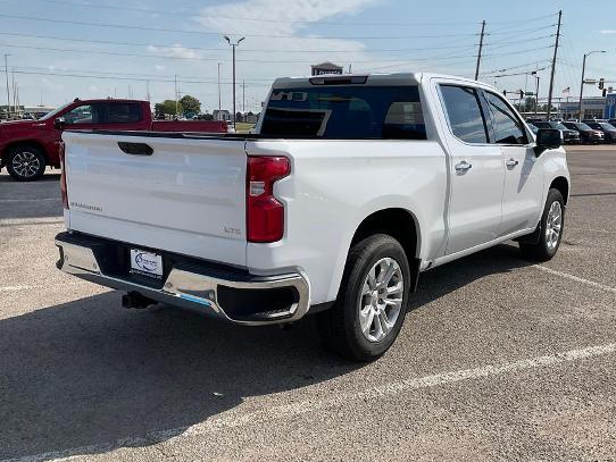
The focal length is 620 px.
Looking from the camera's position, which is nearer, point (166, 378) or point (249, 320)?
point (249, 320)

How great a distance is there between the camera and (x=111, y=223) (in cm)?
397

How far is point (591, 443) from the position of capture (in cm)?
316

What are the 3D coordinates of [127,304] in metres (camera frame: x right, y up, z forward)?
(-1.20, -0.49, 4.11)

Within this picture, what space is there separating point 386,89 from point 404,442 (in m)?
2.88

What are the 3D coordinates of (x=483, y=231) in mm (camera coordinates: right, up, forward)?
(1522, 0, 5337)

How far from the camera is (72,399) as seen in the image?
11.7 ft

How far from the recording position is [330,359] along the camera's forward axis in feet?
13.6

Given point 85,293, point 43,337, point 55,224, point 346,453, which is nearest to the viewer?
point 346,453

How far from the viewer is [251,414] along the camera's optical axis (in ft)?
11.2

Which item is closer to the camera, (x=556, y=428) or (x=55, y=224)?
(x=556, y=428)

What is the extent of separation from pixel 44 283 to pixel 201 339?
7.27ft

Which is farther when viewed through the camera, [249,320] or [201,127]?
[201,127]

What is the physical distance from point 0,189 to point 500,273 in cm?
1053

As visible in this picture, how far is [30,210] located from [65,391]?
276 inches

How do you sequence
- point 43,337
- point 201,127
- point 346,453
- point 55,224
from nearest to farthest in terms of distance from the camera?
1. point 346,453
2. point 43,337
3. point 55,224
4. point 201,127

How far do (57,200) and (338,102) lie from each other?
759 cm

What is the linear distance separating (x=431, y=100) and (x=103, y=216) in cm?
257

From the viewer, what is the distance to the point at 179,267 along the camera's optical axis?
11.3 feet

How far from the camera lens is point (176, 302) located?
3.52 meters

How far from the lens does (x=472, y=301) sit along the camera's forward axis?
18.0ft

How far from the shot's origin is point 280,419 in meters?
3.37

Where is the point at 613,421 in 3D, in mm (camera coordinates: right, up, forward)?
(1675, -1048, 3381)
